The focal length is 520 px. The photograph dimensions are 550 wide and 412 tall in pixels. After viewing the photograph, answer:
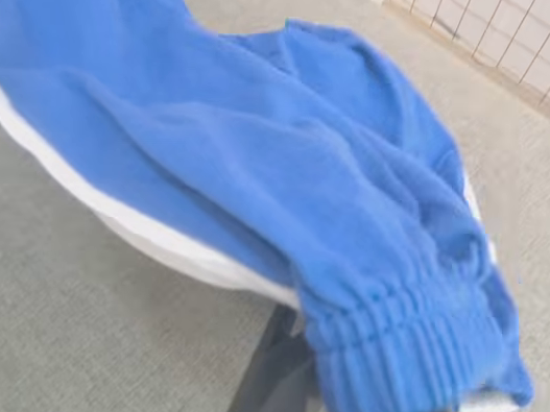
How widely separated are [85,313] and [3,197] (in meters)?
0.08

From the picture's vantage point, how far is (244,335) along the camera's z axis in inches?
9.58

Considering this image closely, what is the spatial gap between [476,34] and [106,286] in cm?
84.2

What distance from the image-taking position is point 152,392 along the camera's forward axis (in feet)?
0.74

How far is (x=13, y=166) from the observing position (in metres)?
0.29

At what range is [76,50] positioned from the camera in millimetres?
149

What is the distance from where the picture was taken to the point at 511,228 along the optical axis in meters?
0.30

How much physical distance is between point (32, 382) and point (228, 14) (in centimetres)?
27.5

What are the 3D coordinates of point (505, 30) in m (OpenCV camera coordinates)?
(0.389, -0.295, 0.847)

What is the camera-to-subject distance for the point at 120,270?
0.840 feet

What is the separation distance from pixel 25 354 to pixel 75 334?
22 millimetres

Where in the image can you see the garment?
(234, 142)

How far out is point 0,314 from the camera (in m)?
0.24

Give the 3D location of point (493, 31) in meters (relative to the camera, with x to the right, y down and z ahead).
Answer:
(0.375, -0.299, 0.866)

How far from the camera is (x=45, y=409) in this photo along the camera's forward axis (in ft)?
0.73
